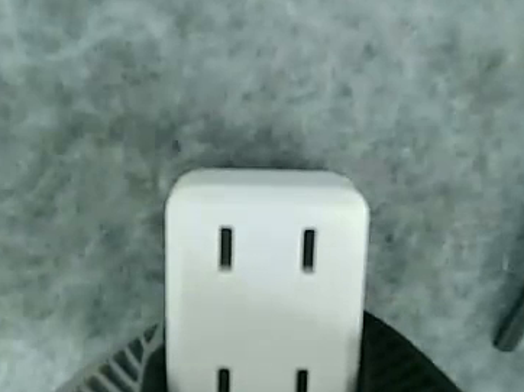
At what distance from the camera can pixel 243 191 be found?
9.6cm

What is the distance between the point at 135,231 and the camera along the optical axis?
11.6cm

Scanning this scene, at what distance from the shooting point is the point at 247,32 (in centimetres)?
10.4

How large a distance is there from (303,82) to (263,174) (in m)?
0.018

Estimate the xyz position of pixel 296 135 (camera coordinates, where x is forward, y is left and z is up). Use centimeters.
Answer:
(11.2, -0.6, 1.0)

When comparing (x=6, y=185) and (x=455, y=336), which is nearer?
(x=6, y=185)

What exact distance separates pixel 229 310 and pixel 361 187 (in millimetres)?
35

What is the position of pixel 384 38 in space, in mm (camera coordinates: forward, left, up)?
(106, -20, 25)

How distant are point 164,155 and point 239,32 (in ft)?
0.078

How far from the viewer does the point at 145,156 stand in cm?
11.0

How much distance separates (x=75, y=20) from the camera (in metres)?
0.101

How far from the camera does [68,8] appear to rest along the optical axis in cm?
10.0

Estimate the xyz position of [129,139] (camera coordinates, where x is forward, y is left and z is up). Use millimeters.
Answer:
(109, 22, 9)

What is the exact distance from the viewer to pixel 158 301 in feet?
0.400

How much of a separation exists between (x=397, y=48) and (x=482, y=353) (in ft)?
0.220

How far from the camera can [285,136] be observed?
0.366 feet

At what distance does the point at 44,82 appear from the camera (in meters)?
0.104

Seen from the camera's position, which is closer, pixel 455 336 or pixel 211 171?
pixel 211 171

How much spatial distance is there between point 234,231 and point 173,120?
0.024 meters

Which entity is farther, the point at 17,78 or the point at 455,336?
the point at 455,336

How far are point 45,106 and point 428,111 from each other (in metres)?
0.064
